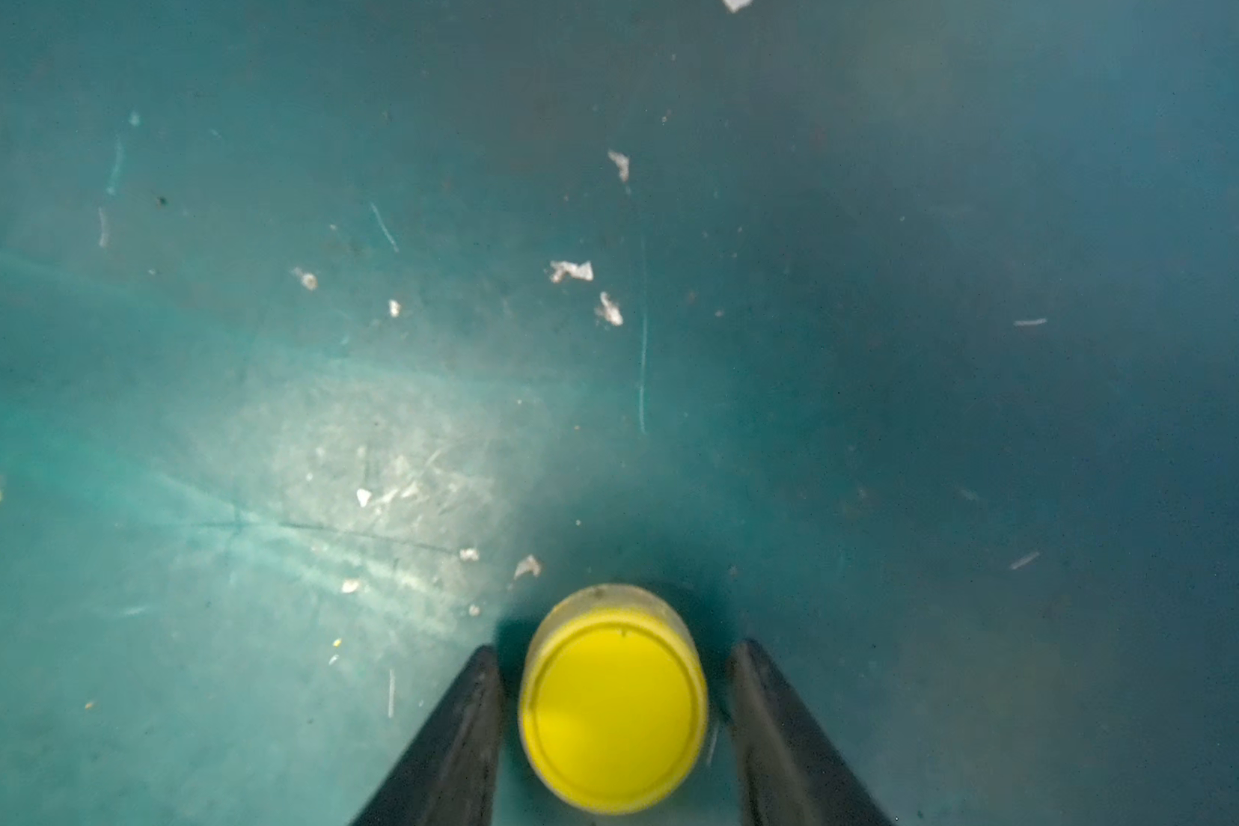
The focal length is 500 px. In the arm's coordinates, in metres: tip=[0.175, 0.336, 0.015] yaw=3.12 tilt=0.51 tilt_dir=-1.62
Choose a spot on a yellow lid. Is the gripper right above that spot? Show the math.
Yellow lid: at (614, 718)
Where the gripper would land: (609, 681)
Offset right in the image ≈ 0.001 m
Offset up in the image ≈ 0.000 m
Image right, in the arm's axes = (cos(yaw), sin(yaw)) = (cos(3.12), sin(3.12)) = (-1.000, 0.022)
Image up, in the arm's axes = (-sin(yaw), cos(yaw)) = (-0.022, -1.000)
Move = offset right · image right + offset up · image up = 0.001 · (-1.000, 0.022) + 0.000 · (-0.022, -1.000) = (-0.001, 0.000) m
Goal = tip + move = (0.175, 0.336) + (-0.001, 0.000) = (0.174, 0.336) m
Length of the move = √((-0.001)² + 0.000²) = 0.001 m
Lined up (within 0.02 m)? 0.001 < 0.02, so yes
